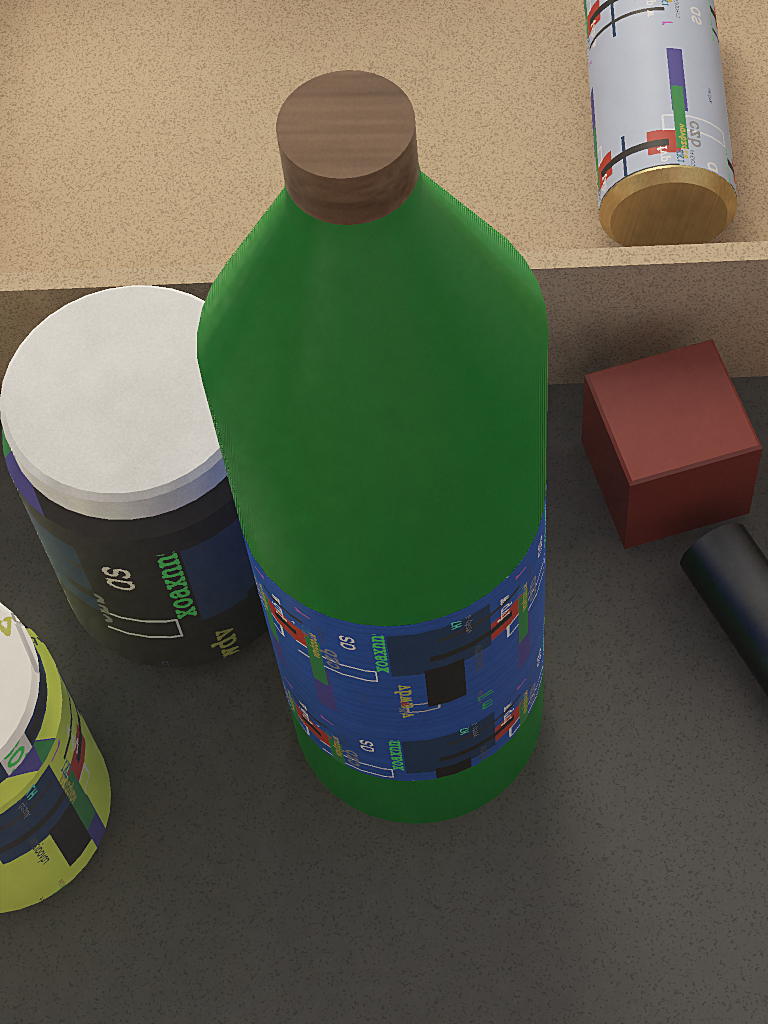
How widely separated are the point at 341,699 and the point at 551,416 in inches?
7.83

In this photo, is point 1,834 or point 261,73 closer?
point 1,834

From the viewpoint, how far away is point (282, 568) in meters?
0.523

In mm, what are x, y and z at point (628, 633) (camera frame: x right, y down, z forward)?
(88, 44, 695)

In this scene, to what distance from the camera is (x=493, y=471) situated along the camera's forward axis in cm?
48.0

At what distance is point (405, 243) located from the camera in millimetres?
433

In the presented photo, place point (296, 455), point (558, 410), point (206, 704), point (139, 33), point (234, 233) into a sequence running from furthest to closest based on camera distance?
point (139, 33)
point (234, 233)
point (558, 410)
point (206, 704)
point (296, 455)

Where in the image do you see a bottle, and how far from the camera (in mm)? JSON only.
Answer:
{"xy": [387, 458], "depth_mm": 459}

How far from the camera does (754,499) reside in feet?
2.356

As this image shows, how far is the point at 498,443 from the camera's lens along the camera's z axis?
18.52 inches

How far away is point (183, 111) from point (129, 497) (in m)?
0.282

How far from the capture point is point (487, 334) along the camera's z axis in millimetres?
457

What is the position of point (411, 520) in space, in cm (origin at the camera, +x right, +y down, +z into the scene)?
(0.7, 0.2, 48.0)

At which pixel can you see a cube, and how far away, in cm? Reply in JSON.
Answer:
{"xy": [669, 443], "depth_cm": 67.6}

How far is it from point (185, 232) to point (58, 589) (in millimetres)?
166

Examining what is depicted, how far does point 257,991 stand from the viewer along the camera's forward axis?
0.640 meters

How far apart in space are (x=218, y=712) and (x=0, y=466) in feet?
0.452

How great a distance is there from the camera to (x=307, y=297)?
17.30 inches

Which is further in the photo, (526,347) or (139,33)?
(139,33)
